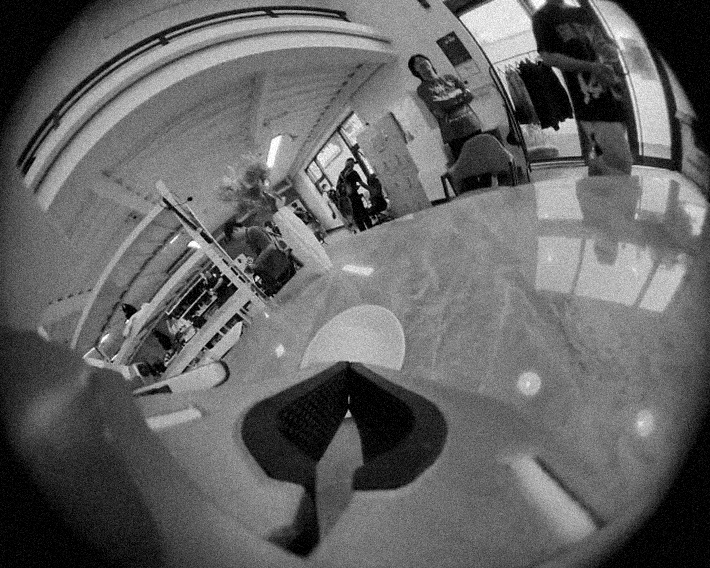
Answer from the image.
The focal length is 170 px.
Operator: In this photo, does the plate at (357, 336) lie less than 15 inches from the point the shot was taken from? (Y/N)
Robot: Y
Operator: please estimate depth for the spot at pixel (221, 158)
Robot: Depth: 78.6 inches.
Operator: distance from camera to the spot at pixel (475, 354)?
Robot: It's 5.0 inches away.
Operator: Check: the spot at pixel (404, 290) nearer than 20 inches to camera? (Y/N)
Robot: Y
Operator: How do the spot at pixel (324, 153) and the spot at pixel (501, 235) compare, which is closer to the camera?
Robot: Pretty sure it's the spot at pixel (501, 235).
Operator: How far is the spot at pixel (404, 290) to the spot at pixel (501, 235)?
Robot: Around 6.9 inches, point to point.
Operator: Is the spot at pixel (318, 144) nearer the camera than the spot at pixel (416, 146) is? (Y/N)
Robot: N
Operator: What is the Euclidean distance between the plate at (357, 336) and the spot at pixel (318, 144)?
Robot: About 212.5 inches.
